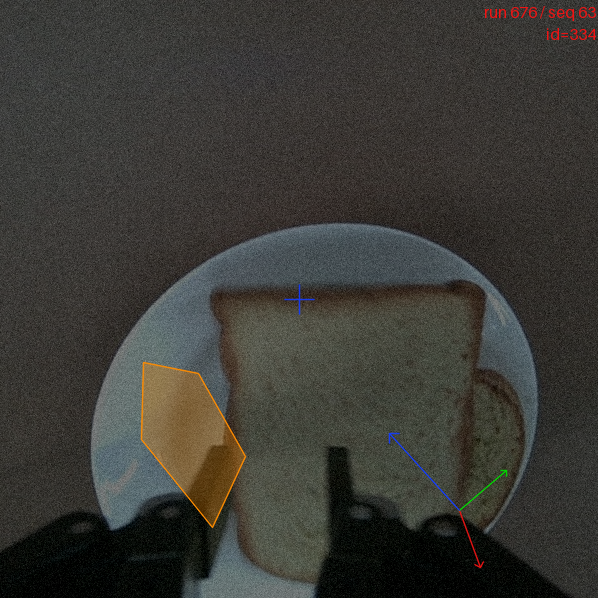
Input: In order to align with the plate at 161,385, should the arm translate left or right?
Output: left
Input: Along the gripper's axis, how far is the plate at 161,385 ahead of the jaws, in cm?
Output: 5.9
